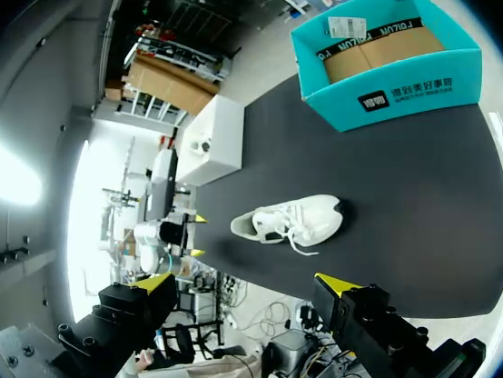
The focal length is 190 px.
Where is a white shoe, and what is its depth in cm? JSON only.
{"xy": [305, 221], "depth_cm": 38.8}
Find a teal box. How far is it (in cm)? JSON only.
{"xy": [390, 92], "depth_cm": 22.2}
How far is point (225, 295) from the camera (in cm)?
199.7
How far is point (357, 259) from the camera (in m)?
0.34
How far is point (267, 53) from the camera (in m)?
2.07
